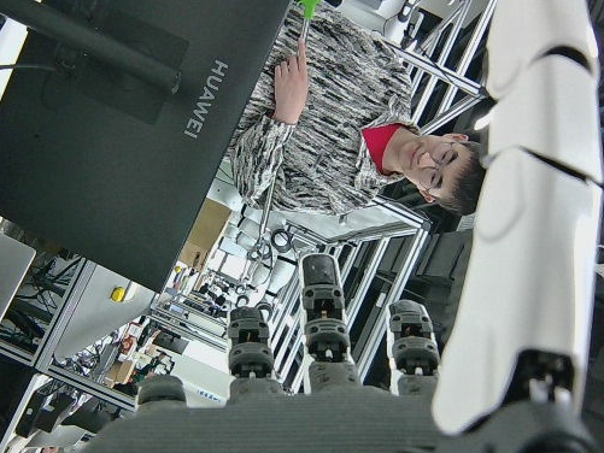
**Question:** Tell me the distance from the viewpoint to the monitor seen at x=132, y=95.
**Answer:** 73.8 centimeters

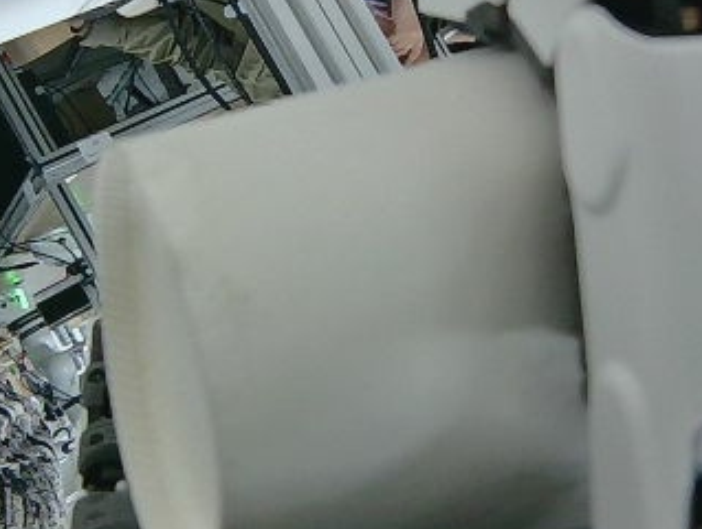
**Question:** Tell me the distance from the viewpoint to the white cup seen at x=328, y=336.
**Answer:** 10.2 centimeters

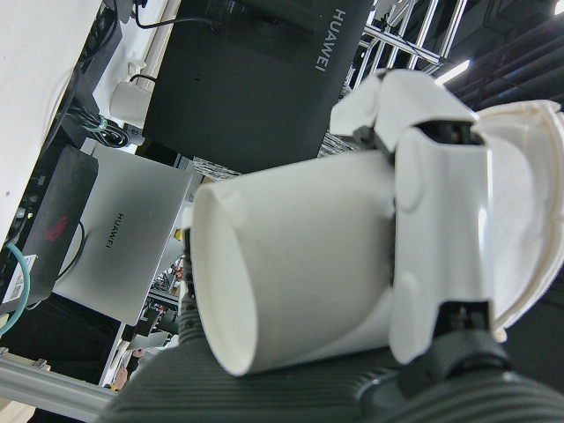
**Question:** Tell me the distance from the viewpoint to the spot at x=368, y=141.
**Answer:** 11.5 centimeters

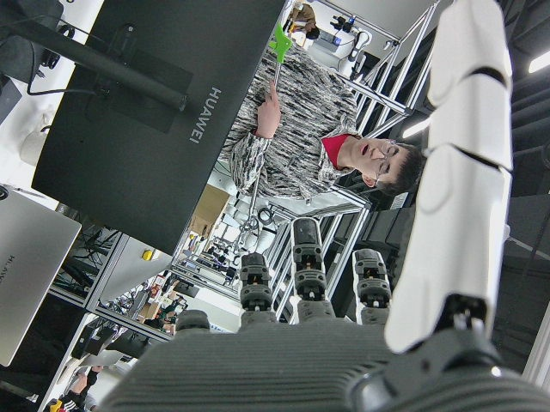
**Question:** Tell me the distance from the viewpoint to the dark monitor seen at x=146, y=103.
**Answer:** 73.2 centimeters

